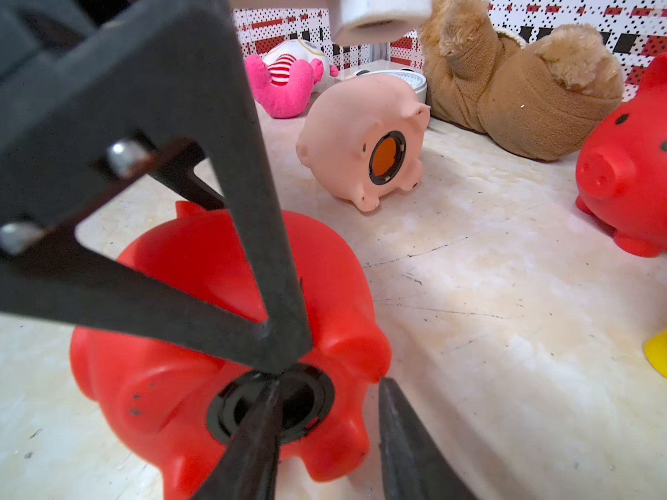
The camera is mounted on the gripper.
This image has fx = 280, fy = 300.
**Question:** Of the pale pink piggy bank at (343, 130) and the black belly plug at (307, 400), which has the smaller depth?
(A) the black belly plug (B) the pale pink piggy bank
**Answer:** A

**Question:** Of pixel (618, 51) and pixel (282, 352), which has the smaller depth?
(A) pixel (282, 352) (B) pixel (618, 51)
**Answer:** A

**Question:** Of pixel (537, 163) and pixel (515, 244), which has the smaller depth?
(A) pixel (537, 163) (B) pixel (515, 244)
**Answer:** B

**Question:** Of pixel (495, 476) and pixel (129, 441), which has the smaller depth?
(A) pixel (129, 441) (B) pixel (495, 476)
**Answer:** A

